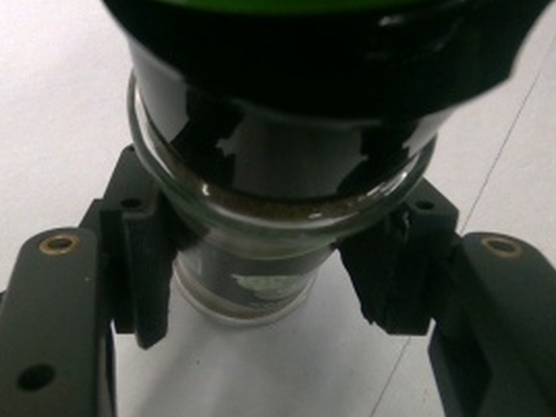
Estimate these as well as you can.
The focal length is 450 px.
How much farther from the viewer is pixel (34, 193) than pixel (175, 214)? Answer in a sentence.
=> My estimate is 61 millimetres.
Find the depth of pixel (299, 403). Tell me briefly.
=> Roughly 119 millimetres.
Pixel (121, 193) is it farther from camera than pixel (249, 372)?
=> No
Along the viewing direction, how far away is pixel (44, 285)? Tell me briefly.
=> Looks like 49 millimetres.
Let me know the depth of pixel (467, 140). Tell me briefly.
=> Looks like 161 millimetres.
